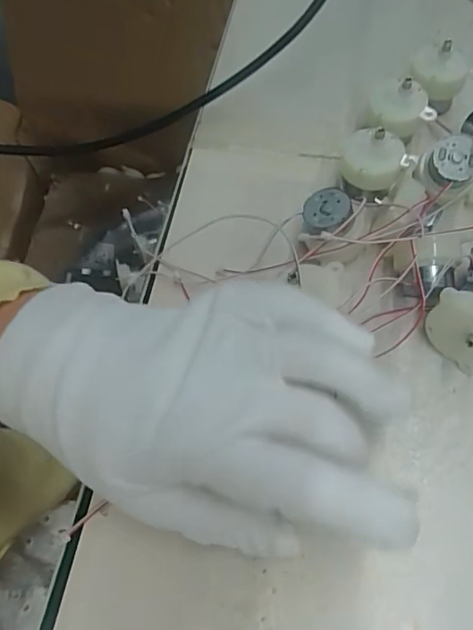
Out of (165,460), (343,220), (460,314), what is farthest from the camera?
(343,220)

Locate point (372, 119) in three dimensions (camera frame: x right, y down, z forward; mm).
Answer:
(75, -106, 276)

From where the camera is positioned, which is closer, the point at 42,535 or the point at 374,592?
the point at 374,592

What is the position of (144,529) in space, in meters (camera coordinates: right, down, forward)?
(-0.039, 0.093, 0.214)

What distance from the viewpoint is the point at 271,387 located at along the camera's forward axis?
185 mm

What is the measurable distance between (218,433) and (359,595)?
9.5 centimetres

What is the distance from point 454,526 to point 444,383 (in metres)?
0.07

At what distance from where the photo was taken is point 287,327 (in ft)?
0.65

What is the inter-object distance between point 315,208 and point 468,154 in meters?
0.08

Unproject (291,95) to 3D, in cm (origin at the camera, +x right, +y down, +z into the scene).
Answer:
(3.7, -13.9, 33.0)

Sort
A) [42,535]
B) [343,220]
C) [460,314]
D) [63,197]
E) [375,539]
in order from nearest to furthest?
1. [375,539]
2. [460,314]
3. [343,220]
4. [42,535]
5. [63,197]

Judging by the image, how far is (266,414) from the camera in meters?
0.18

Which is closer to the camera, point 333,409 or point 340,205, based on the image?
point 333,409

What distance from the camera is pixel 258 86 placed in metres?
0.33

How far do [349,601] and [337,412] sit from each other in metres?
0.08

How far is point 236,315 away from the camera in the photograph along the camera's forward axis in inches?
7.96

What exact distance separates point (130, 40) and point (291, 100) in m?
0.41

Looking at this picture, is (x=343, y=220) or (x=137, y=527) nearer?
(x=137, y=527)

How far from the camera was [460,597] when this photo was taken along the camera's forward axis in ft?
0.62

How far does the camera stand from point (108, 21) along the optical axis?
25.43 inches

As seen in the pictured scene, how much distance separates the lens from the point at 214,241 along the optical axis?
0.862 ft

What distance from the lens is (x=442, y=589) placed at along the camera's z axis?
191 millimetres

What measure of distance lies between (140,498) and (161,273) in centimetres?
12.1
